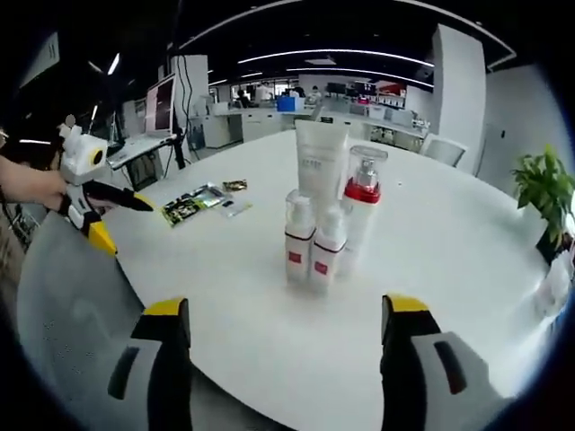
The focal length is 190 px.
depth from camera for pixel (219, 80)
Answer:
420.9 centimetres.
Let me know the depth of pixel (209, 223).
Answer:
35.2 centimetres.
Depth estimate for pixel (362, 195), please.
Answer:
17.9 centimetres.
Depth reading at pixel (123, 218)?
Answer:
37.0 centimetres.
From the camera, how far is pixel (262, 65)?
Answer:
411.0 centimetres.
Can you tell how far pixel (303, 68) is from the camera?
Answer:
408.4 centimetres.
